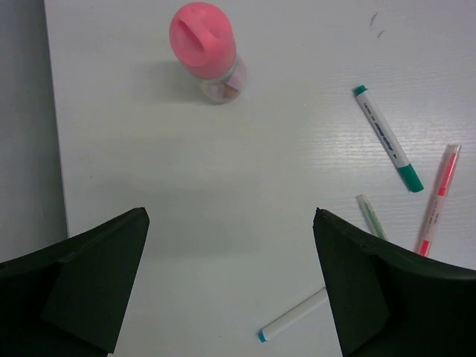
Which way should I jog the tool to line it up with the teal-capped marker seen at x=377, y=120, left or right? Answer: right
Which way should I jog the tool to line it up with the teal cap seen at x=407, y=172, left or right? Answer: right
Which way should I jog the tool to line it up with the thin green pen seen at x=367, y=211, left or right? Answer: right
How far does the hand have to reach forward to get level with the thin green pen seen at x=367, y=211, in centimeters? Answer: about 8.7 cm
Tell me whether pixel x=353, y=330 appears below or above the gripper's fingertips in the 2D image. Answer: below
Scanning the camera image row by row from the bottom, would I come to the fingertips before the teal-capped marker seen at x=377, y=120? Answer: yes
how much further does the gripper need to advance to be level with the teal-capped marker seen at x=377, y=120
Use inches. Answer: about 6.0 in
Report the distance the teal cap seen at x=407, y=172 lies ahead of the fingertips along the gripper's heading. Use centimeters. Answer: about 11.2 cm
